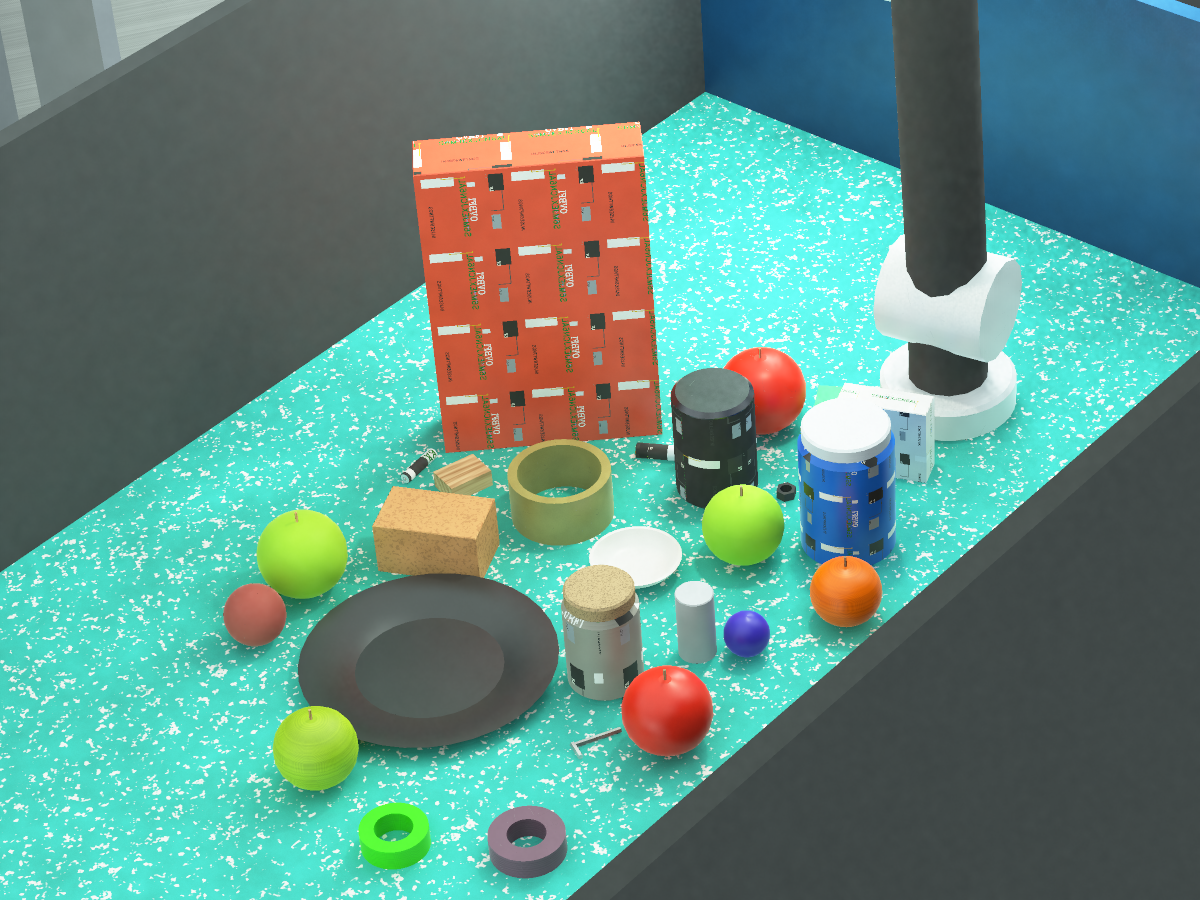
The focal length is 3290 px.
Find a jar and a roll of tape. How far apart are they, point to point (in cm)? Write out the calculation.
Jar: pixel (847, 481), depth: about 280.9 cm
Roll of tape: pixel (532, 856), depth: about 259.8 cm
Difference across the image: about 39.5 cm
Depth difference = 280.9 - 259.8 = 21.1 cm
Distance = sqrt(difference across the image^2 + depth difference^2) = sqrt(39.5^2 + 21.1^2) = 44.8 cm
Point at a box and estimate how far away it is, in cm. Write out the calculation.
Location: (539, 285)
Edge pixels: (427, 297), (651, 277)
Size in the image = sqrt((651 - 427)^2 + (297 - 277)^2) = 225 px
Physical size: about 20.1 cm
Distance = focal length * physical size / size in the image = 3290 * 20.1 / 225 = 293.9 cm
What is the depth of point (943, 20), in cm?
273.7
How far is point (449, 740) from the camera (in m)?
2.717
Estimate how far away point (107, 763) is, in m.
2.743
